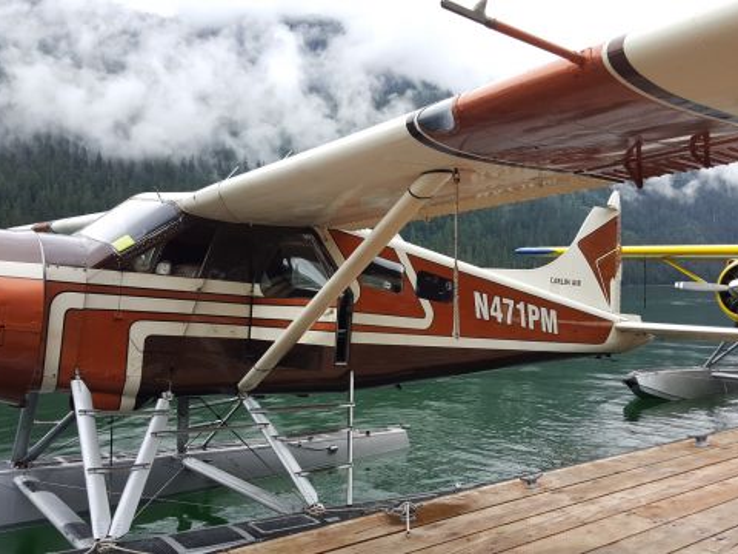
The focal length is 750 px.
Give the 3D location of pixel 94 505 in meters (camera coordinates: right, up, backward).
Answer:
(-1.47, -1.23, -4.01)

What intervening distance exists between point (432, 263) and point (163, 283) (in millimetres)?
2268

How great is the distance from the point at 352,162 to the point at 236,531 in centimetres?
209

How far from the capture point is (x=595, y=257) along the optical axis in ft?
28.6

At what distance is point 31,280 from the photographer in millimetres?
4395

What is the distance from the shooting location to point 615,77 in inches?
104

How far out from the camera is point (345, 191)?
15.4ft

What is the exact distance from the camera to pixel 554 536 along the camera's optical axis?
3.73 meters

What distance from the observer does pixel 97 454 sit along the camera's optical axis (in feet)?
13.9

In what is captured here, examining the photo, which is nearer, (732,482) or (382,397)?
(732,482)

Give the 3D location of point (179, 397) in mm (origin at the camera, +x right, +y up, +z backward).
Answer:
(-1479, -940, -5817)

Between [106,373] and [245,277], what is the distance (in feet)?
3.84

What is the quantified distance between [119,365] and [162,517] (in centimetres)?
239

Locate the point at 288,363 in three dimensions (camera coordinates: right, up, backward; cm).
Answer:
(-60, -64, -551)

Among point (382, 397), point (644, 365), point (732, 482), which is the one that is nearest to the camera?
point (732, 482)

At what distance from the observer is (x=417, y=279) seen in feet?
20.0

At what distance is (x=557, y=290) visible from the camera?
7757mm

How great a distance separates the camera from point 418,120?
361 centimetres

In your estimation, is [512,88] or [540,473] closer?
[512,88]

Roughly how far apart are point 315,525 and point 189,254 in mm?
2117

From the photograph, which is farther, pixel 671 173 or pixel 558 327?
pixel 558 327

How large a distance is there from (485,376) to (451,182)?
43.2 feet

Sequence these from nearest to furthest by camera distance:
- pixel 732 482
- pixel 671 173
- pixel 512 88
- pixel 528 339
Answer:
1. pixel 512 88
2. pixel 671 173
3. pixel 732 482
4. pixel 528 339
